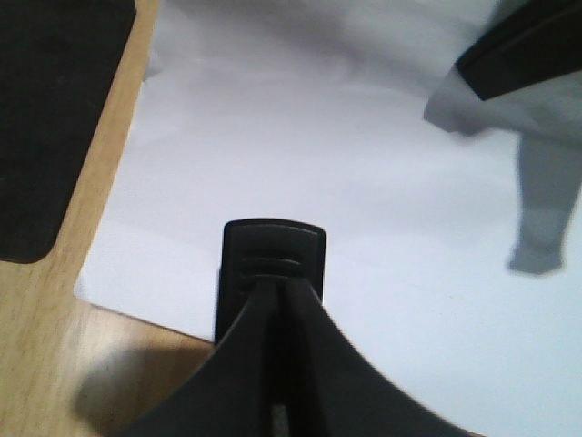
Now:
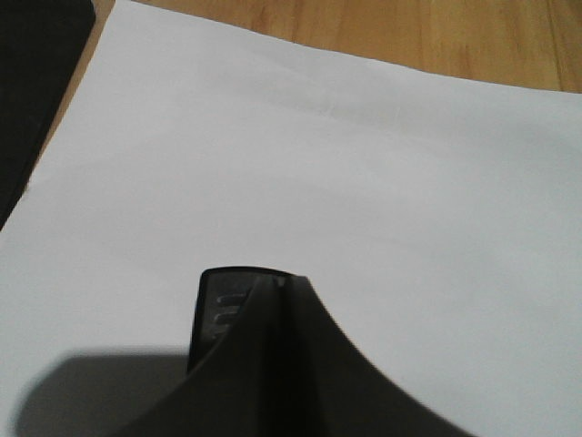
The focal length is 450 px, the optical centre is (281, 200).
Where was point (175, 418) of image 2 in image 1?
on the gripper
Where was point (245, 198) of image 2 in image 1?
[269, 168]
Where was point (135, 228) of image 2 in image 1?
[177, 192]
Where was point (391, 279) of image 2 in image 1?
[395, 234]
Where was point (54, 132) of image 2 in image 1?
[107, 113]
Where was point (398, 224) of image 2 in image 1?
[402, 188]
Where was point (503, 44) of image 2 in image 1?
hidden
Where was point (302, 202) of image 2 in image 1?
[318, 171]
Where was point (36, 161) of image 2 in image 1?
[94, 138]
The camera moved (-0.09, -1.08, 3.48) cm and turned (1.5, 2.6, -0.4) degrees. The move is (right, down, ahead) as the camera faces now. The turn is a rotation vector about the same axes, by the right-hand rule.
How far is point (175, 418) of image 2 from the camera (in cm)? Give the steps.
Match in image 1: it moves with the camera, so can't triangulate
Depth by eye ≈ 6.2 cm
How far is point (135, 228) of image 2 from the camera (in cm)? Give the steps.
Match in image 1: (177, 192)
Lens distortion: small
Without the rotation = (177, 192) rotated by (-1.5, -2.6, 0.4) degrees = (155, 203)
Disparity in y = 203 - 228 = -25 px
Pixels from centre = 203 - 200 = 3 px
Depth = (focal length × move down - pixels from centre × move ahead) / disparity = (450 × (-1.08) - 3 × 3.48) / (-25) = (-486 - 10.44) / (-25) = -496.44 / (-25) = 19.9 cm
